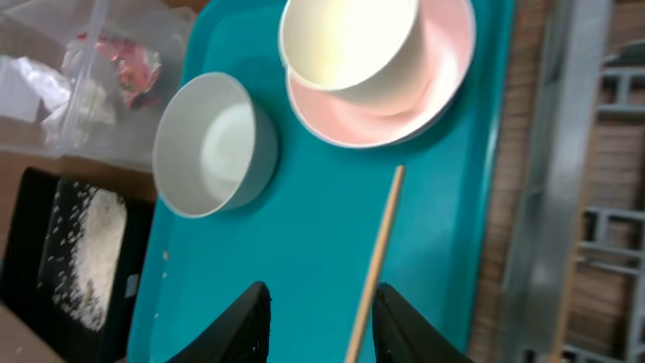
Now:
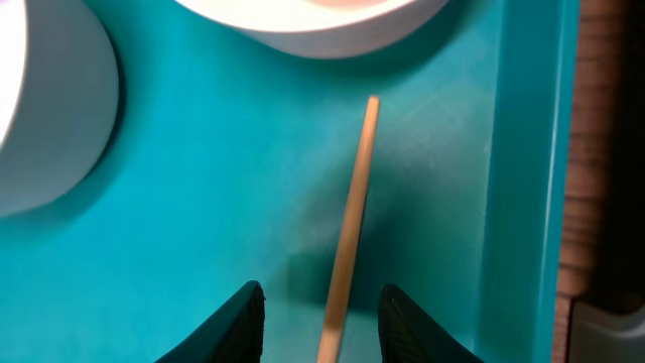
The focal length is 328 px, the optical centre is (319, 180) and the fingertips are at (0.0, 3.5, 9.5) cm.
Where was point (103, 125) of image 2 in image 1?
[270, 168]
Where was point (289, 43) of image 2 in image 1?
[356, 150]
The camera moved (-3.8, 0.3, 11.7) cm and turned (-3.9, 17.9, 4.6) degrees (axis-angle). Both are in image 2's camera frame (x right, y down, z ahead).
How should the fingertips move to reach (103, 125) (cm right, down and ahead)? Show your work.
Same point in image 1: (270, 168)
Lens distortion: small
With the camera's turn undone = (270, 168) rotated by (3.9, -17.9, -4.6) degrees = (154, 152)
Shift in x = 154 − 103 = 51 px
Pixels from centre = 154 − 319 = -165 px
Depth = (focal length × move right − pixels from centre × move ahead) / shift = (328 × (-3.8) − (-165) × 11.7) / 51 = (-1246.4 − (-1930.5)) / 51 = 684.1 / 51 = 13.4 cm
Right of the camera = (x − centre x) × depth / focal length = (103 − 319) × 13.4 / 328 = -8.8 cm
Down from the camera = (y − centre y) × depth / focal length = (125 − 180) × 13.4 / 328 = -2.2 cm
Offset = (right, down, depth) − fingertips = (-8.8, -2.2, 13.4) − (0.0, 3.5, 9.5) = (-8.8, -5.7, 3.9) cm
Between the fingers? no
